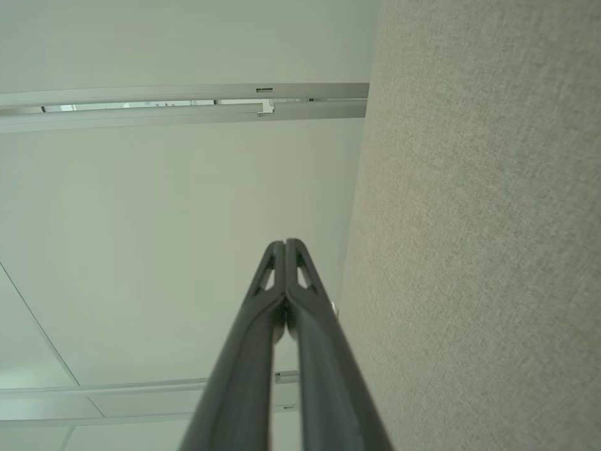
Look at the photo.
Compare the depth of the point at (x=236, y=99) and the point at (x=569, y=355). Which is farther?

point at (x=236, y=99)

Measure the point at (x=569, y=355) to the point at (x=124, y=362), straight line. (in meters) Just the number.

1.299

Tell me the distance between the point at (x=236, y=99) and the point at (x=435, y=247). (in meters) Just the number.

0.583

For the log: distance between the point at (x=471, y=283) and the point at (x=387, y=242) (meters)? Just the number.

0.121

